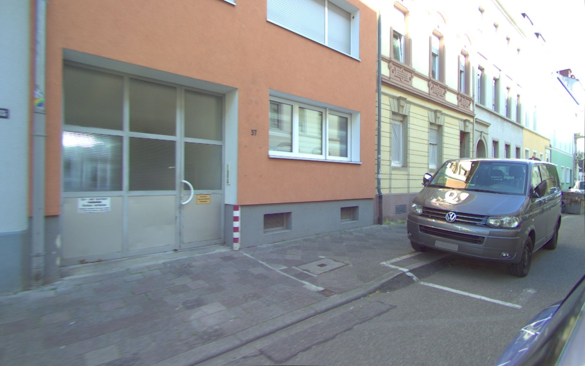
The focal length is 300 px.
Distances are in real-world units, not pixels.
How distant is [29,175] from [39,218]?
556 mm

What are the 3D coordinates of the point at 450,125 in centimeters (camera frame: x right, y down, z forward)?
(666, -216, 1247)

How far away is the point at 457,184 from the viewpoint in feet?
18.8

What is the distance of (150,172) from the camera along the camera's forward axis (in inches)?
208

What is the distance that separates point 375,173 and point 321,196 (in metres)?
2.38

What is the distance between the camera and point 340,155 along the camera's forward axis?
8.35m

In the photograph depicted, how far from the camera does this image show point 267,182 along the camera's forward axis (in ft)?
20.9

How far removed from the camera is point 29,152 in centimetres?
393

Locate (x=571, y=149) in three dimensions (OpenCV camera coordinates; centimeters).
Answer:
(3015, -305, 3225)

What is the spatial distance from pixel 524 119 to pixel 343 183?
18806 millimetres

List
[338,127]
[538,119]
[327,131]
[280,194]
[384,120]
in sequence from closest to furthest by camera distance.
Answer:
[280,194] < [327,131] < [338,127] < [384,120] < [538,119]

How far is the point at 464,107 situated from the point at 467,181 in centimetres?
779

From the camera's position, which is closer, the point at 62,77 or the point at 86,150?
the point at 62,77

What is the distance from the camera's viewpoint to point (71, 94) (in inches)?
295

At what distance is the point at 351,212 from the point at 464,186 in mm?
3408

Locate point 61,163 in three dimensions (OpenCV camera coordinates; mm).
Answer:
(-3095, -209, 4124)

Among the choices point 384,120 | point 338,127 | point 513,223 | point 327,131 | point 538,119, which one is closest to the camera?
point 513,223

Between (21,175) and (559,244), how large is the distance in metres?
10.1

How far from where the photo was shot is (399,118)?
10338mm

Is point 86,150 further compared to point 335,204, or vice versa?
point 335,204

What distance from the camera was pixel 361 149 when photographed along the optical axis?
27.9 ft

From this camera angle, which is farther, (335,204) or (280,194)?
(335,204)

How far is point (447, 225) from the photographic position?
5045 mm
